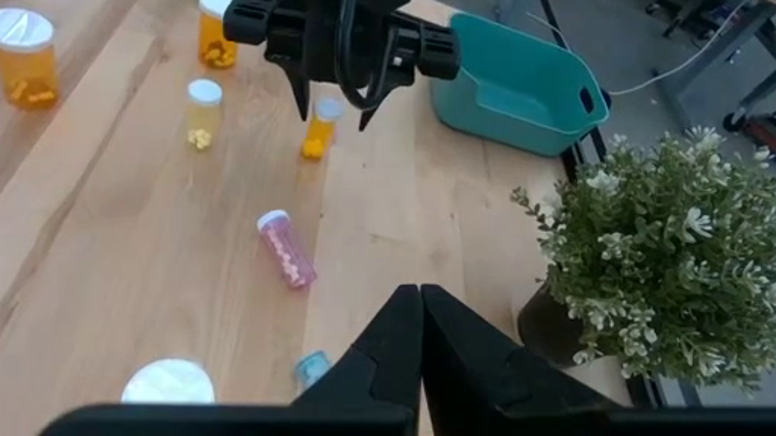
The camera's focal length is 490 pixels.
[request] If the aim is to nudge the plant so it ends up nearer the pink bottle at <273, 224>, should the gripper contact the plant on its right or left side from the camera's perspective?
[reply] Right.
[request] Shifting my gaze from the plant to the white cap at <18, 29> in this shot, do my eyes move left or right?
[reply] Left.
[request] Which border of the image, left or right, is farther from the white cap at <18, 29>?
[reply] Right.
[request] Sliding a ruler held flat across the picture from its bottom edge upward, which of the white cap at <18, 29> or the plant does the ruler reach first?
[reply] The plant.
